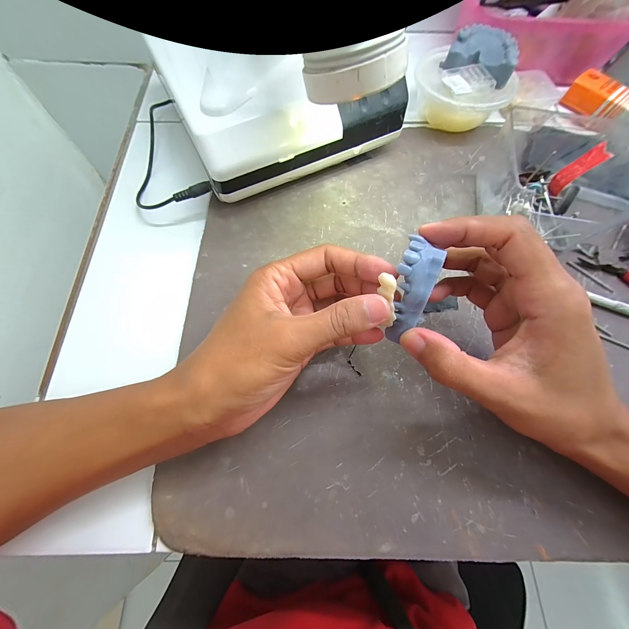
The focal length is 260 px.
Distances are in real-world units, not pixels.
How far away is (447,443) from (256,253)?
0.218 metres

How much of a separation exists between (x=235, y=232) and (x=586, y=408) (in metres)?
0.269

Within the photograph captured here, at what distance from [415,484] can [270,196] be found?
0.902 ft

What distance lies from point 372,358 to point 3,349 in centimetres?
45.6

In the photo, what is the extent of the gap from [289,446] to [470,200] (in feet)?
0.927

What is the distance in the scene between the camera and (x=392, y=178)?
0.902 feet

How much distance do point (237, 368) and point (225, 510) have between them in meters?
0.115

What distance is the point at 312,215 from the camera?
0.258 meters

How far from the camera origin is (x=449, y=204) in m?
0.265

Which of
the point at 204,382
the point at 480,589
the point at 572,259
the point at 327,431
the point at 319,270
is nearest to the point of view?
the point at 204,382

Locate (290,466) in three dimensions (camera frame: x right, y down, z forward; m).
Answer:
(-0.017, 0.106, 0.184)

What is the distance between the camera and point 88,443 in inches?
5.34

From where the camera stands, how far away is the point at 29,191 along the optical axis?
36.1 centimetres

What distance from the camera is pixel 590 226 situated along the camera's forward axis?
0.731 feet

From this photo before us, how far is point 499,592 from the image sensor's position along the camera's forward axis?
1.510ft

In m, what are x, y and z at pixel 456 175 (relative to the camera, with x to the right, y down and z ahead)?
(0.150, -0.146, 0.278)

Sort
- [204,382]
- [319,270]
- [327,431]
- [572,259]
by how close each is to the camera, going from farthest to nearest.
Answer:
[572,259]
[327,431]
[319,270]
[204,382]

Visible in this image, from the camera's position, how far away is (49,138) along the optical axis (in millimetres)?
386

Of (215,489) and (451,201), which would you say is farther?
(451,201)

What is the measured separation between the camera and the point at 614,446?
0.137m

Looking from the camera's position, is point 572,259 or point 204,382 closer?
point 204,382

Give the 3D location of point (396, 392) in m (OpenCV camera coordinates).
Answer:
(0.063, 0.060, 0.202)
